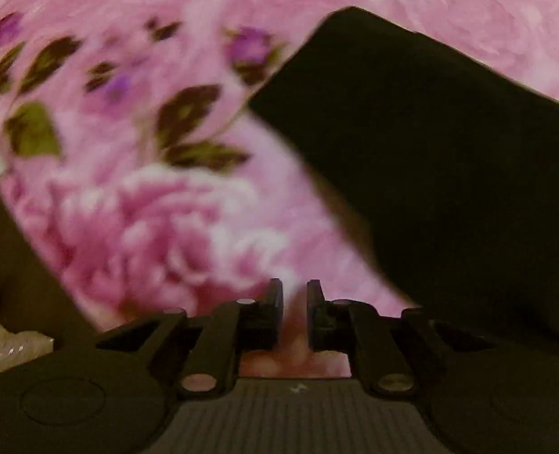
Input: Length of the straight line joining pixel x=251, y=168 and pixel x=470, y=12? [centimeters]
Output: 21.9 cm.
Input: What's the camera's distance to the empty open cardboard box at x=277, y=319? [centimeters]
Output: Empty open cardboard box not visible.
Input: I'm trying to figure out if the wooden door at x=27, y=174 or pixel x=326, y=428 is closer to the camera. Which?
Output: Not in frame.
